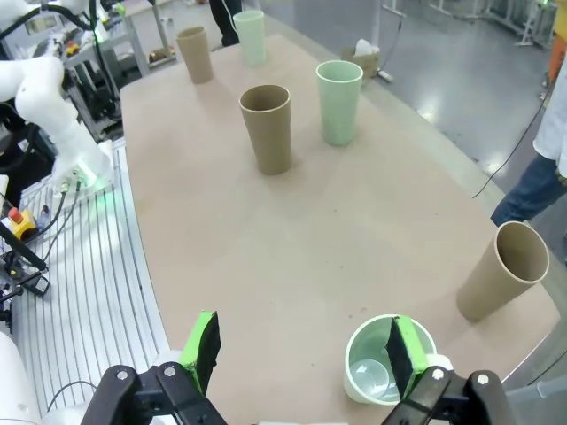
Q1. From this vantage point, how far off is the spot at pixel (81,282)?
A1. 72.3 cm.

Q2. Any idea how far the spot at pixel (490,134) is from the spot at pixel (513,107)?
A2. 39.8 cm.

Q3. Depth of the spot at pixel (490,134) from the viewer?
A3. 161.9 cm.

